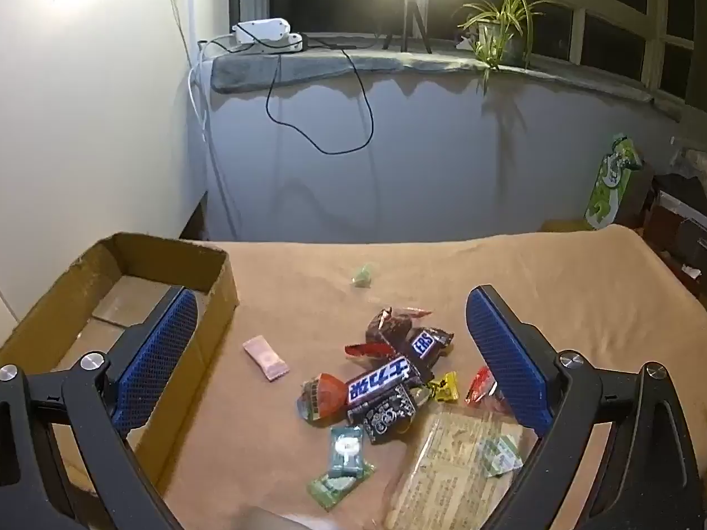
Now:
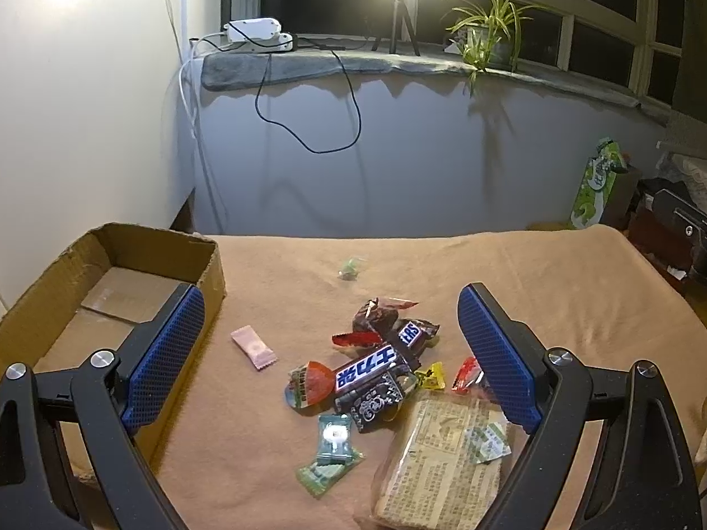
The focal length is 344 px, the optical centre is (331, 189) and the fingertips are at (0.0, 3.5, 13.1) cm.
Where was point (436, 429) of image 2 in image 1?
[449, 443]
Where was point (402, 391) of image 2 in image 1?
[415, 404]
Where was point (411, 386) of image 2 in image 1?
[424, 398]
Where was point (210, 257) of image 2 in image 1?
[221, 266]
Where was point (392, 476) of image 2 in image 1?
[403, 490]
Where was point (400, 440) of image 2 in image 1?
[412, 454]
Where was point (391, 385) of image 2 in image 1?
[403, 397]
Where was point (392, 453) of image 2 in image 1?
[403, 467]
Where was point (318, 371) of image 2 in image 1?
[330, 383]
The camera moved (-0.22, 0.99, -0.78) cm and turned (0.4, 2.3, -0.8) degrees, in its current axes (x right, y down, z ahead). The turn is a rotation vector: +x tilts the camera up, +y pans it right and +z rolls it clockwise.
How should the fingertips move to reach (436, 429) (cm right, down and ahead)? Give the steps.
In image 1: (449, 443)
Lens distortion: too large to triangulate
Depth by eye ≈ 18.4 cm
Right of the camera ≈ 7.2 cm
Down from the camera ≈ 16.3 cm
From the fingertips = (right, down, depth) - fingertips = (7.2, 16.3, 18.4) - (0.0, 3.5, 13.1) = (7.2, 12.8, 5.3) cm
Is that point where the fingertips would close? no
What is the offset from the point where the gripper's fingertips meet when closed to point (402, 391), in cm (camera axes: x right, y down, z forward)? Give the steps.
In image 1: (415, 404)
Lens distortion: too large to triangulate
Depth by eye ≈ 21.7 cm
Right of the camera ≈ 5.2 cm
Down from the camera ≈ 14.8 cm
From the fingertips = (right, down, depth) - fingertips = (5.2, 14.8, 21.7) - (0.0, 3.5, 13.1) = (5.2, 11.3, 8.6) cm
Is that point where the fingertips would close? no
